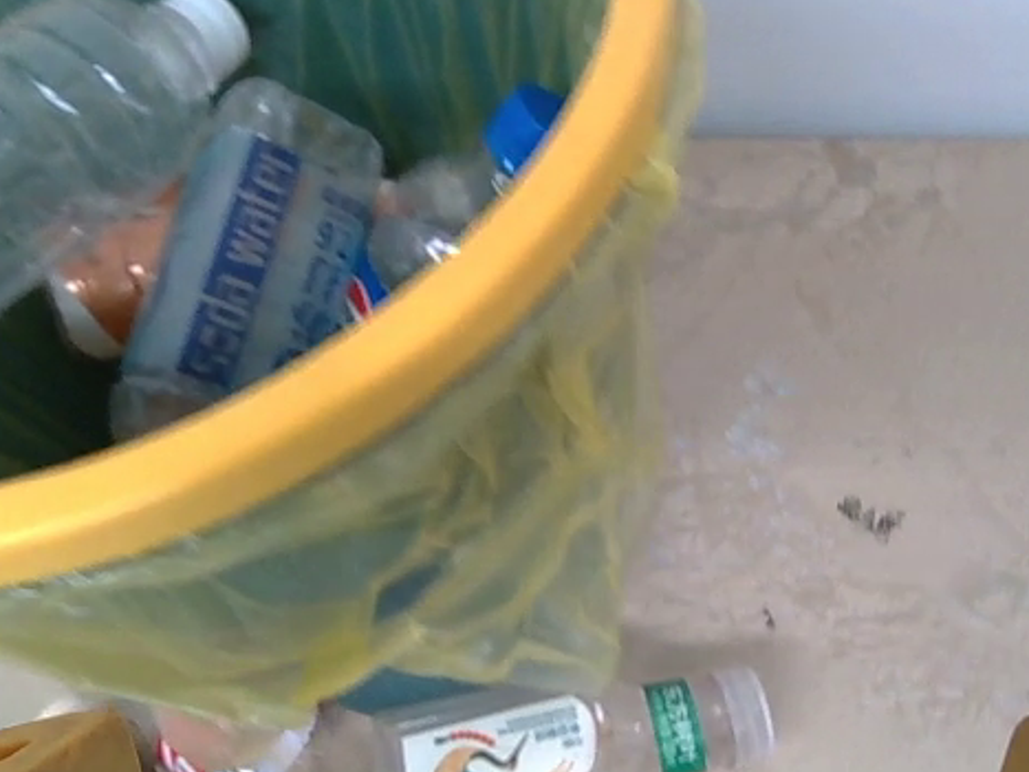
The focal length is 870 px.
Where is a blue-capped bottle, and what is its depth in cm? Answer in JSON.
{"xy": [269, 228], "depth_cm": 26.6}
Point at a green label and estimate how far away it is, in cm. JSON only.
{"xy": [681, 744], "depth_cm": 35.3}
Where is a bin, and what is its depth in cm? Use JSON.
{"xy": [349, 574], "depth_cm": 19.1}
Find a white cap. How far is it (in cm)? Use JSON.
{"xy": [225, 40], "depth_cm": 30.9}
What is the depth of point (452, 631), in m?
0.207
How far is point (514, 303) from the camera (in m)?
0.155
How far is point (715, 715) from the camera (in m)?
0.357
